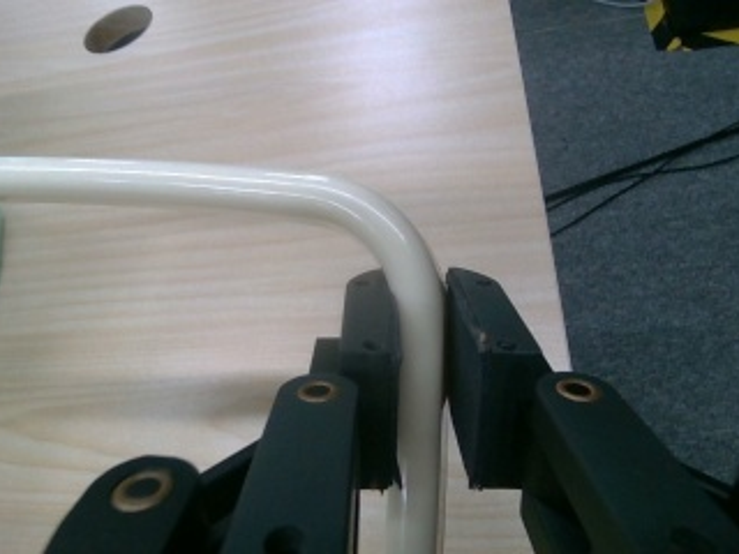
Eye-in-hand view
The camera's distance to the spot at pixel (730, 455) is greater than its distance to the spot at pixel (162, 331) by 50.4 cm.
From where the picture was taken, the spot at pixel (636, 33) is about 112.0 cm away.
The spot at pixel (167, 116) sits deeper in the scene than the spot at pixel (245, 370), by 8.5 cm.
